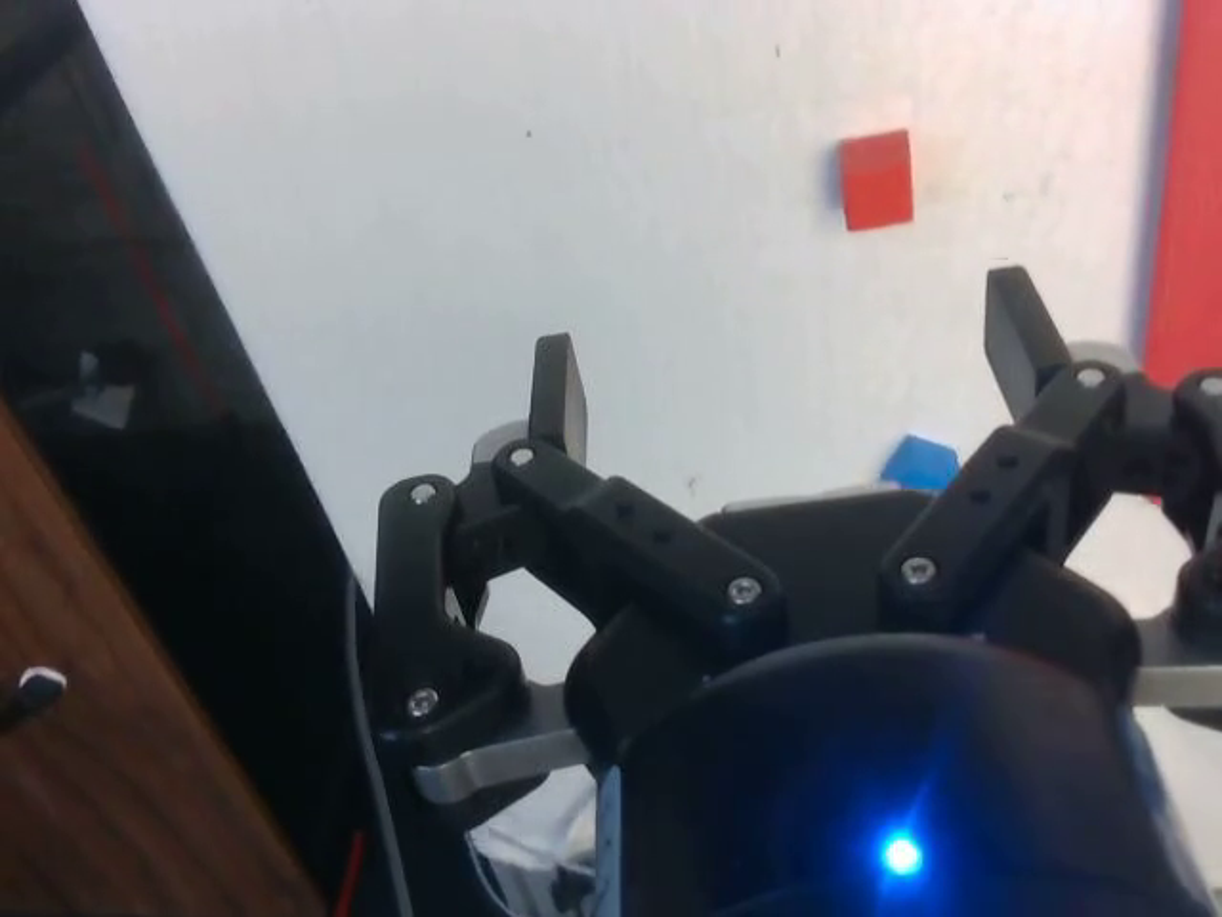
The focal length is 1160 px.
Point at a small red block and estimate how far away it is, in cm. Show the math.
Pixel: (875, 163)
Opposite edges: (872, 137), (881, 226)
Apparent span = √((881 − 872)² + (226 − 137)²) = 89 px
Physical span ≈ 3.8 cm
Distance from the camera = focal length × physical span / apparent span = 1160 × 3.8 / 89 = 49.5 cm
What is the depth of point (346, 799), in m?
1.401
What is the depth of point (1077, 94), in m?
0.489
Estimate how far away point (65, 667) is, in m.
0.910
